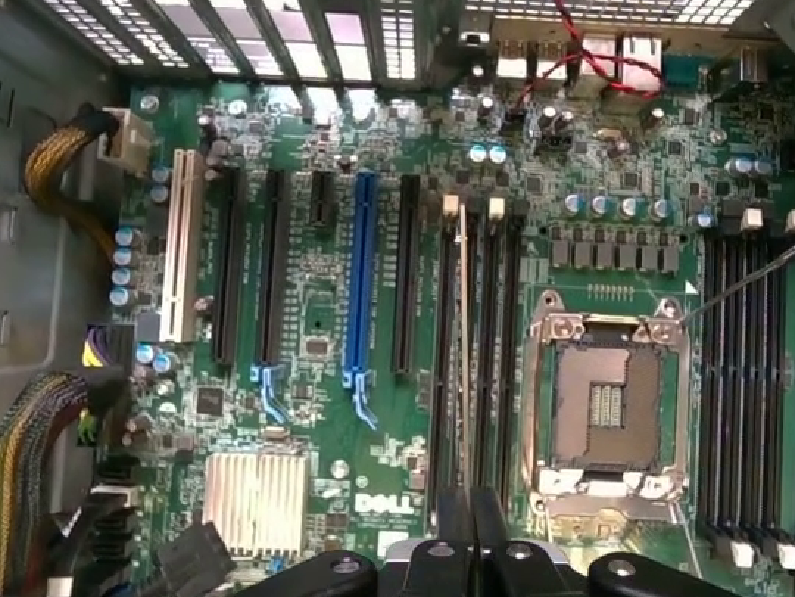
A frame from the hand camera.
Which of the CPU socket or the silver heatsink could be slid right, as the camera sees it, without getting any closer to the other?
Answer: the CPU socket
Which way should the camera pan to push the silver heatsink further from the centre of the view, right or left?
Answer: right
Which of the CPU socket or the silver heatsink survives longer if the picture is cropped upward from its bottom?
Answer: the CPU socket
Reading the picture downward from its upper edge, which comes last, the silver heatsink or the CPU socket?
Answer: the silver heatsink
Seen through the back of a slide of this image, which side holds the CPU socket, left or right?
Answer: left
